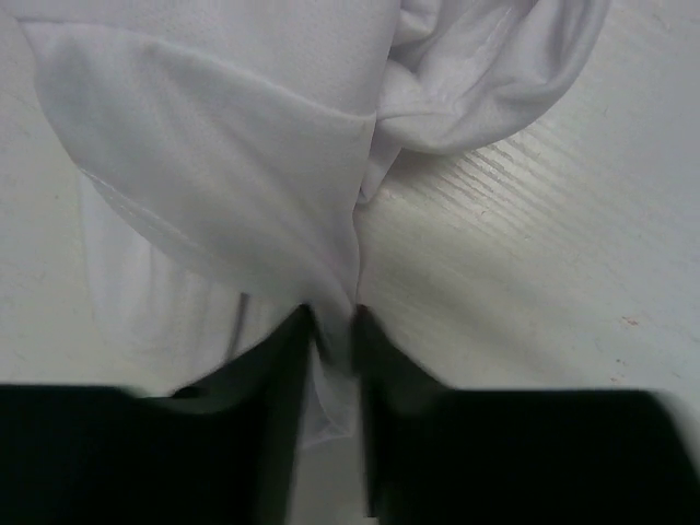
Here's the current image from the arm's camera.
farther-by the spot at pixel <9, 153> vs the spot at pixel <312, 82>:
7 centimetres
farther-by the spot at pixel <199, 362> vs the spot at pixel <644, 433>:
12 centimetres
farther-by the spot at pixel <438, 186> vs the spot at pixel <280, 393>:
6 centimetres
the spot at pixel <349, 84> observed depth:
8 centimetres
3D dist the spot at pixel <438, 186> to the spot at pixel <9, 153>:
15 centimetres
